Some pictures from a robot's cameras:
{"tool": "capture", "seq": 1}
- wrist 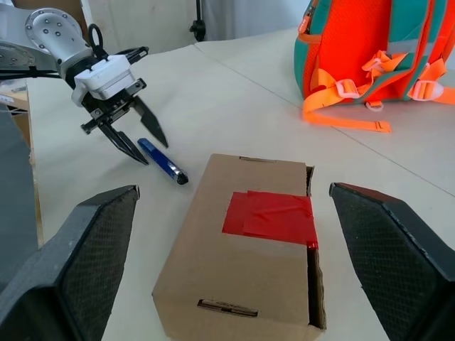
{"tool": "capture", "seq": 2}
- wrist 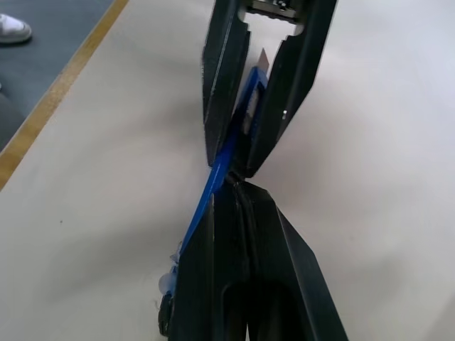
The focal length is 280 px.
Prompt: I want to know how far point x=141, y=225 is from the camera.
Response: 10.4 centimetres.

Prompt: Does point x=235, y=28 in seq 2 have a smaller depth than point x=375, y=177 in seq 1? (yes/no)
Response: Yes.

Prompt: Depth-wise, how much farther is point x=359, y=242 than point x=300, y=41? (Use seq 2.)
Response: 2.3 centimetres.

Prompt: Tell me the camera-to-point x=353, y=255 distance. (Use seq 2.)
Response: 11.0 centimetres.

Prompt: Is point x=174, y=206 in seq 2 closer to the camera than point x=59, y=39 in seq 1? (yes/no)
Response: Yes.

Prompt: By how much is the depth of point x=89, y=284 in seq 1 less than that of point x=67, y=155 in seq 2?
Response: 4.5 centimetres.

